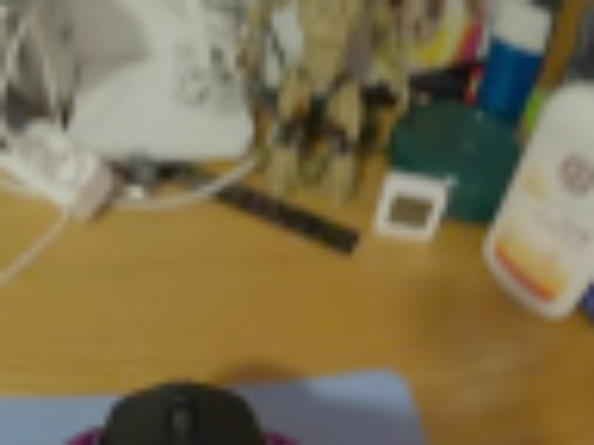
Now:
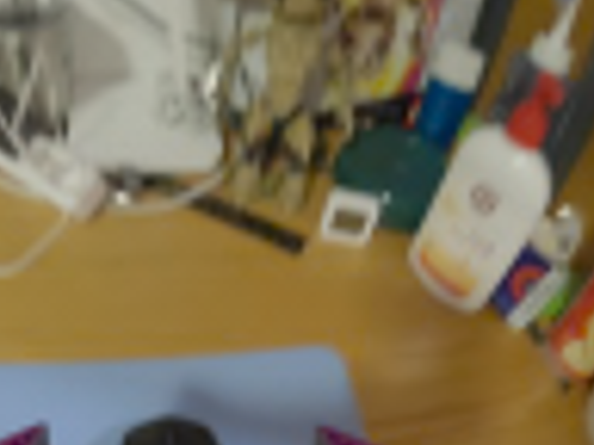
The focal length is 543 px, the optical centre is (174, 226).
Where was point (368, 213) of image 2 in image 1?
[432, 200]
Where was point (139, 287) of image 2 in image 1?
[151, 299]
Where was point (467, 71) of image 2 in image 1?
[533, 30]
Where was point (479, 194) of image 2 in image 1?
[571, 168]
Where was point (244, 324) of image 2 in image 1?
[282, 344]
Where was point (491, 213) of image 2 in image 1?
[586, 191]
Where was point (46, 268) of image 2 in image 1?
[39, 278]
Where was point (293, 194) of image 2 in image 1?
[341, 182]
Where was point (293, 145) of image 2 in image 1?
[339, 121]
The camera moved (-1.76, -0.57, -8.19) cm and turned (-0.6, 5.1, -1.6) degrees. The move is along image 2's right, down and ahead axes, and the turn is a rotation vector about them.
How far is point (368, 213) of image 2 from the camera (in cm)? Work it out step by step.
Same point in image 1: (432, 200)
Lens distortion: too large to triangulate
Depth ≈ 42.9 cm
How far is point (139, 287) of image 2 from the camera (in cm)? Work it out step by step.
Same point in image 1: (151, 299)
Lens distortion: small
With the camera's turn undone = (151, 299) rotated by (0.6, -5.1, 1.6) degrees = (100, 292)
Shift in x = 100 - 139 = -39 px
Pixels from centre = 100 - 174 = -74 px
Depth = (focal length × move right - pixels from centre × move ahead) / shift = (543 × (-1.76) - (-74) × (-8.19)) / (-39) = (-955.68 - 606.06) / (-39) = -1561.74 / (-39) = 40.0 cm
